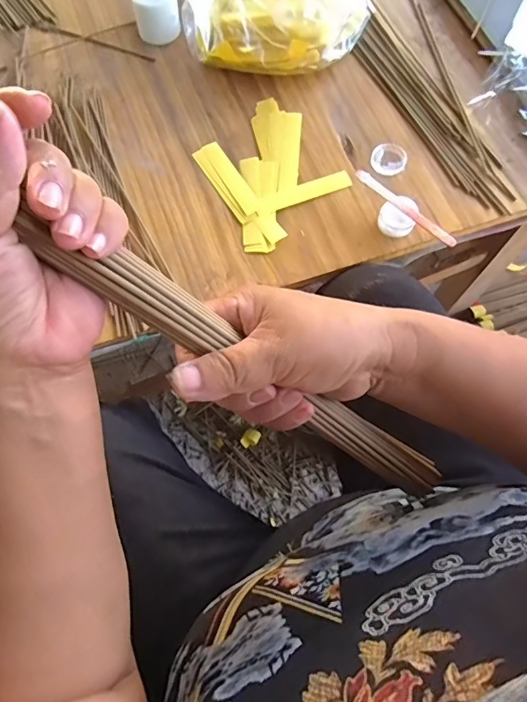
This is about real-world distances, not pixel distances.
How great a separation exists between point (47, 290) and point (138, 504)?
0.245 meters

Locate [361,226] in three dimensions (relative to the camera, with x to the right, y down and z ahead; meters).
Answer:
(0.103, -0.132, 0.490)

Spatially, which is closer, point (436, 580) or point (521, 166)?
point (436, 580)

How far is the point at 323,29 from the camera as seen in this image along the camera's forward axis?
49.8 cm

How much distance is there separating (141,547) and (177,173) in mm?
382

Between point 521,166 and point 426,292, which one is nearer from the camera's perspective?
point 426,292

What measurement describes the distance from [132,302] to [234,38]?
0.467 meters

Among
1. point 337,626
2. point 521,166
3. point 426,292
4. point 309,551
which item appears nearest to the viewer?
point 337,626

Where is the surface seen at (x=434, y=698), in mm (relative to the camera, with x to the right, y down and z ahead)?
(57, 116, 163)

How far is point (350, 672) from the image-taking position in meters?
0.183

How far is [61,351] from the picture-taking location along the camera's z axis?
7.62 inches

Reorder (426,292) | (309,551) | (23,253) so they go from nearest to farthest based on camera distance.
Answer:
(23,253) < (309,551) < (426,292)

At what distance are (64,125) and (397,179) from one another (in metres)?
0.383

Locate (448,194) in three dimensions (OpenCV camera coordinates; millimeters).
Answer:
(198, -169, 501)

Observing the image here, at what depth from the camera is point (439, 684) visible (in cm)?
16.7

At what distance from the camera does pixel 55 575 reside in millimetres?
214

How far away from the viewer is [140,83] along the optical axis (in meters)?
0.552

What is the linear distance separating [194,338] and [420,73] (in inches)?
20.48

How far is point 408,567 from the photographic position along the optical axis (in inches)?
8.96

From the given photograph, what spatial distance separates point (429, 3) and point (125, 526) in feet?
2.314

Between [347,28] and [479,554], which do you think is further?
[347,28]

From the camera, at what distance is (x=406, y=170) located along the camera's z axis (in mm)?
509

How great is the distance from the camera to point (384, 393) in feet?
0.882
